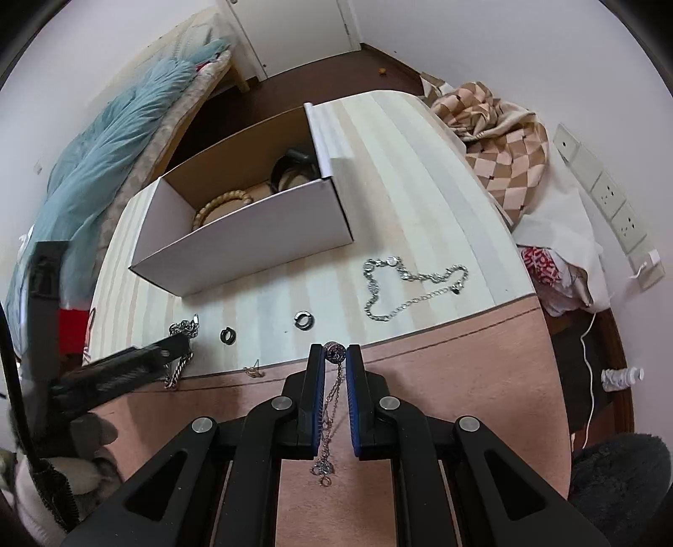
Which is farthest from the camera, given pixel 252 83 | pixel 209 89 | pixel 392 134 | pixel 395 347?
pixel 252 83

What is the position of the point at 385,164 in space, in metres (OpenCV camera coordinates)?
(0.050, -0.120, 0.233)

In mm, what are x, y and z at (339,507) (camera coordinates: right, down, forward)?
(3, 147, 126)

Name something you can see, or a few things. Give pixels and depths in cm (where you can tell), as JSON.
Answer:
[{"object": "thin necklace", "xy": [326, 438]}, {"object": "box", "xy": [252, 227], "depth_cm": 16.5}]

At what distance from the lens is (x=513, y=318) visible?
148mm

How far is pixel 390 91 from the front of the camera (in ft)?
0.984

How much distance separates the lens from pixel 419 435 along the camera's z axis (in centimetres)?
5.7

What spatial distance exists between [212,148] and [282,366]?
216 millimetres

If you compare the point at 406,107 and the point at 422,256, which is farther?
the point at 406,107

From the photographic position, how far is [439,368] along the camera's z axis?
150 mm

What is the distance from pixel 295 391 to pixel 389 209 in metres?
0.172

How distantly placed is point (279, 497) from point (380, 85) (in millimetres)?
1694

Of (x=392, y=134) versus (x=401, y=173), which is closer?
(x=401, y=173)

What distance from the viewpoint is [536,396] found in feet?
0.400

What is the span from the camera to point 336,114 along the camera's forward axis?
0.976 ft

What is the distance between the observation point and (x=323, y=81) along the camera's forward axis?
4.441 feet

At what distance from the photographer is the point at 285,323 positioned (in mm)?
191

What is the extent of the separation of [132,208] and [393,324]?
50.4 cm
